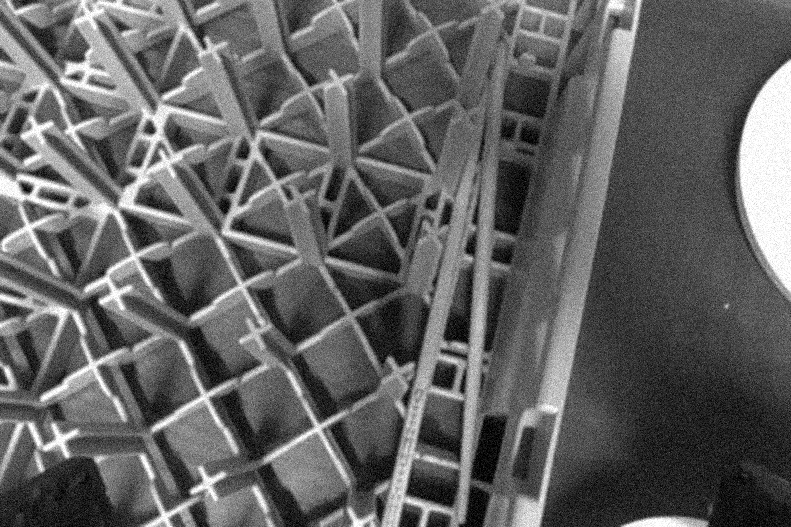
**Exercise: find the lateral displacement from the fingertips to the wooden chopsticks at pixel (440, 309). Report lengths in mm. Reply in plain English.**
The left/right displacement of the wooden chopsticks at pixel (440, 309) relative to the tool tip is 19 mm to the right.

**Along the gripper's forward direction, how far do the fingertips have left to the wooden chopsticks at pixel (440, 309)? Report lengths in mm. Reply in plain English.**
The fingertips would draw level with the wooden chopsticks at pixel (440, 309) after a forward move of 203 mm.

